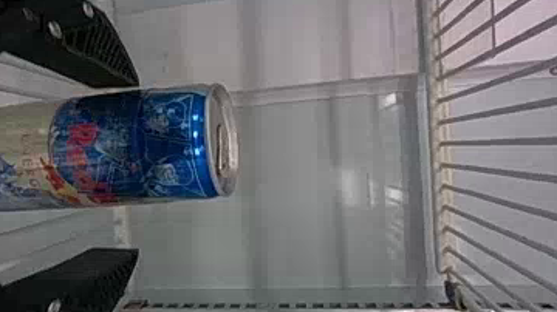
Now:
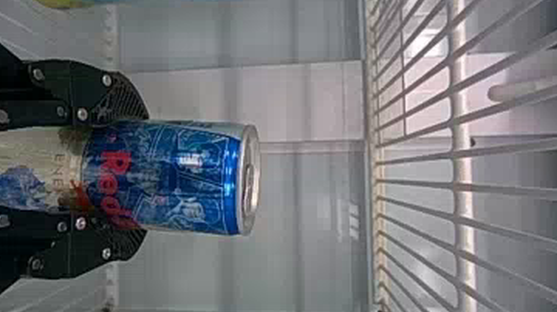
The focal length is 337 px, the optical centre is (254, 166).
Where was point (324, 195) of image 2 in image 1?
[369, 147]
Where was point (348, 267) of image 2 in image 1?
[402, 232]
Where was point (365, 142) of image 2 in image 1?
[421, 78]
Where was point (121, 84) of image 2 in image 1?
moved
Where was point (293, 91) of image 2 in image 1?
[326, 20]
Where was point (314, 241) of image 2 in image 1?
[360, 203]
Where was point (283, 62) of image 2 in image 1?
out of view
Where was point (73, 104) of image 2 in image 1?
moved
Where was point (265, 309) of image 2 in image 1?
[304, 285]
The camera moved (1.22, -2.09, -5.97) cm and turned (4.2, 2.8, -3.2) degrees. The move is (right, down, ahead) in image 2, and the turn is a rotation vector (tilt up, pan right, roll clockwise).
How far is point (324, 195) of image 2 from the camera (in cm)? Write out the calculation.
Match in image 1: (369, 147)
Lens distortion: small
Corrected for the turn = (369, 147) rotated by (-4.2, -2.8, 3.2) degrees = (351, 178)
Parallax in x = 351 - 324 = 27 px
Pixels from centre = 351 - 254 = 97 px
Depth = (focal length · move right - pixels from centre · move ahead) / parallax = (337 · 1.22 - 97 · (-5.97)) / 27 = (411.14 - (-579.09)) / 27 = 990.23 / 27 = 36.7 cm
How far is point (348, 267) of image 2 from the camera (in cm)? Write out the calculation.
Match in image 1: (402, 232)
Lens distortion: small
Corrected for the turn = (402, 232) rotated by (-4.2, -2.8, 3.2) degrees = (381, 264)
Parallax in x = 381 - 348 = 33 px
Pixels from centre = 381 - 254 = 127 px
Depth = (focal length · move right - pixels from centre · move ahead) / parallax = (337 · 1.22 - 127 · (-5.97)) / 33 = (411.14 - (-758.19)) / 33 = 1169.33 / 33 = 35.4 cm
